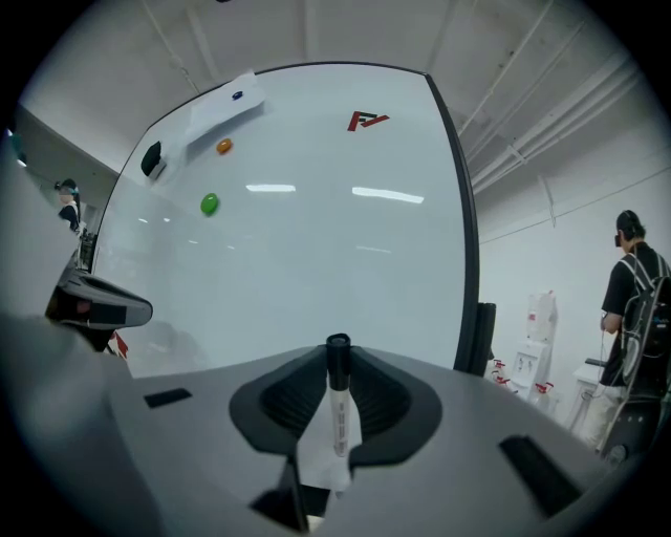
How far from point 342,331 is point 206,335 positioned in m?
0.170

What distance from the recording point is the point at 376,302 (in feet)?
0.498

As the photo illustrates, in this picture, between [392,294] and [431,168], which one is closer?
[392,294]

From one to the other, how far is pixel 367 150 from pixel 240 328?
0.885ft

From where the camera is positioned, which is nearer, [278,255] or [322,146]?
[278,255]

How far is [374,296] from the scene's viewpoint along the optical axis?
15.3cm

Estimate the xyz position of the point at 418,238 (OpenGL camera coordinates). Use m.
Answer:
(0.087, 0.032, -0.159)

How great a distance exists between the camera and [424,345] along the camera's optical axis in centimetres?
14.3

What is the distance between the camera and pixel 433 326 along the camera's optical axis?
0.145 meters

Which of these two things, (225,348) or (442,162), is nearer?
(225,348)

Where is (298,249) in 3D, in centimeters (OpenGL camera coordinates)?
(-4.2, 2.0, -16.4)

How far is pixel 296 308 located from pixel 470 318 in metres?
0.190

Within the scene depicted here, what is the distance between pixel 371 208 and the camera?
0.167 metres

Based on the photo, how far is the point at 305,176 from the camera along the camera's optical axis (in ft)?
0.582

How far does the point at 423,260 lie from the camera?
15.6 centimetres

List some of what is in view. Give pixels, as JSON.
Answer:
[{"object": "whiteboard marker", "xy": [339, 409]}, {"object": "person", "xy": [621, 285]}]

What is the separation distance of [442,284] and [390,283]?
0.195 ft

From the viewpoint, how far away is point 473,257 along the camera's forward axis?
0.497 feet
